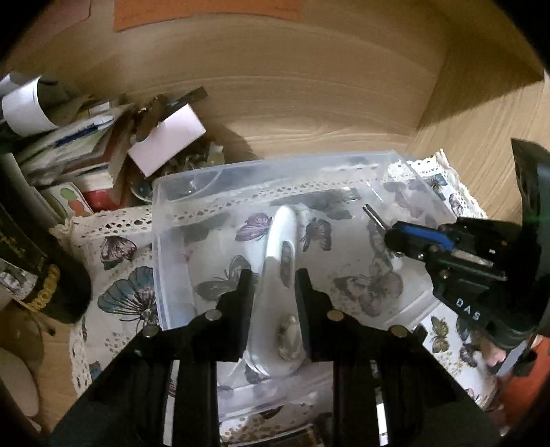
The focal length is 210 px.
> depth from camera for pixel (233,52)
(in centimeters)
The depth is 17.3 centimeters.
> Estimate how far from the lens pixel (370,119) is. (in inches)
12.2 inches or so.
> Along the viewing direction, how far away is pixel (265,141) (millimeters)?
It's 286 millimeters away.
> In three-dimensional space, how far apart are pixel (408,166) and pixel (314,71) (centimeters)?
Around 16.9 centimeters.
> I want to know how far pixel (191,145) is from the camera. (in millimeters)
About 202 millimeters.
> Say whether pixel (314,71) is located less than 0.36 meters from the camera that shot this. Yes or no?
yes
